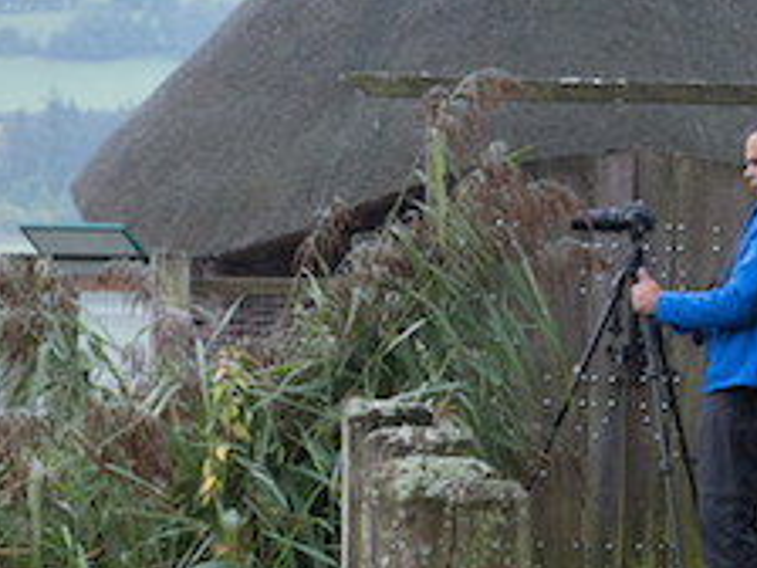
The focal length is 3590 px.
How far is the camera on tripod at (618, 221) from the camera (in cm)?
1214.8
